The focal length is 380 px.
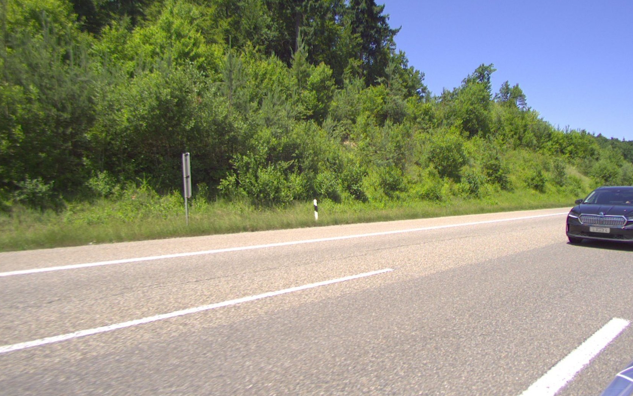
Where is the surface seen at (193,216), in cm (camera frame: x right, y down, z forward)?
(-413, 61, 1283)

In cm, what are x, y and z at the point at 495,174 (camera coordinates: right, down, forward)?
(1719, -220, 3567)

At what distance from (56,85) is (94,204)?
4.32 metres

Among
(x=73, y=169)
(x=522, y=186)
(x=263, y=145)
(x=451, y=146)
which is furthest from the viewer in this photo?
(x=522, y=186)

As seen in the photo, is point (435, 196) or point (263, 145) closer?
point (263, 145)

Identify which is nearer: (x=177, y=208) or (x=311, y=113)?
(x=177, y=208)

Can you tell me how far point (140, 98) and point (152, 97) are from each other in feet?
1.35

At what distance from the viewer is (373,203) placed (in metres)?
22.4

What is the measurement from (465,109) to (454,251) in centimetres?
4438

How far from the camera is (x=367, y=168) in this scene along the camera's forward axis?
25.4m

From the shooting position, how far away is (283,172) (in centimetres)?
2017

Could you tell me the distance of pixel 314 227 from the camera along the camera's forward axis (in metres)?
14.2

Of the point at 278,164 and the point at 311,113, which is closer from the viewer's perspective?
the point at 278,164

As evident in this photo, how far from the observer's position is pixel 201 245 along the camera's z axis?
9781 millimetres

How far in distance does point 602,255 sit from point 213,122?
50.7ft

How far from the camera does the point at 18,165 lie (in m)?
12.7

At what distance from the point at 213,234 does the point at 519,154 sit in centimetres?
4865

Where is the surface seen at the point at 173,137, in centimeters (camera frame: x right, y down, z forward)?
(-592, -241, 1578)

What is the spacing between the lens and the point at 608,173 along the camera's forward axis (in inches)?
2427

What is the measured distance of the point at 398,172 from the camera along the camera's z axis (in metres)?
25.8

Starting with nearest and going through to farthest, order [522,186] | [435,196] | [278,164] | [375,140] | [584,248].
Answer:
[584,248]
[278,164]
[435,196]
[375,140]
[522,186]

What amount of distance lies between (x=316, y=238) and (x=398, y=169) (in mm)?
16127

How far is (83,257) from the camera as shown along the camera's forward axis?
26.2 feet
